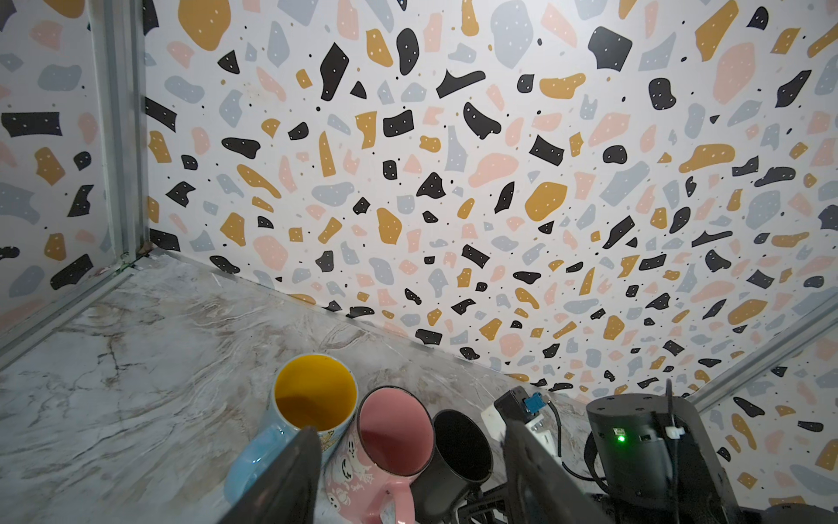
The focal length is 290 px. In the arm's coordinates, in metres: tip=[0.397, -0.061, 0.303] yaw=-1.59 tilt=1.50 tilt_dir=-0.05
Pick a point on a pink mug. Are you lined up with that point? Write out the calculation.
Pink mug: at (397, 424)
Going straight down, the gripper lands: below the image
Gap right in the image ≈ 0.080 m
Gap up in the image ≈ 0.157 m
Image right, in the arm's axes = (cos(yaw), sin(yaw)) = (cos(-1.59), sin(-1.59)) = (-0.019, -1.000)
Image up, in the arm's axes = (-sin(yaw), cos(yaw)) = (1.000, -0.019)
Move = gap right × image right + gap up × image up = 0.080 × (-0.019, -1.000) + 0.157 × (1.000, -0.019) = (0.155, -0.083) m
Target = tip + move = (0.397, -0.061) + (0.155, -0.083) = (0.552, -0.144) m
Distance to move = √(0.155² + (-0.083)²) = 0.176 m
Lined up (within 0.02 m)? 0.176 ≥ 0.02, so no
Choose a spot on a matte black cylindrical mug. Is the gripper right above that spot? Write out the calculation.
Matte black cylindrical mug: at (446, 486)
Going straight down, the gripper lands: below the image
Gap right in the image ≈ 0.139 m
Gap up in the image ≈ 0.105 m
Image right, in the arm's axes = (cos(yaw), sin(yaw)) = (cos(-1.59), sin(-1.59)) = (-0.019, -1.000)
Image up, in the arm's axes = (-sin(yaw), cos(yaw)) = (1.000, -0.019)
Move = gap right × image right + gap up × image up = 0.139 × (-0.019, -1.000) + 0.105 × (1.000, -0.019) = (0.102, -0.141) m
Target = tip + move = (0.397, -0.061) + (0.102, -0.141) = (0.499, -0.202) m
Distance to move = √(0.102² + (-0.141)²) = 0.174 m
Lined up (within 0.02 m)? 0.174 ≥ 0.02, so no
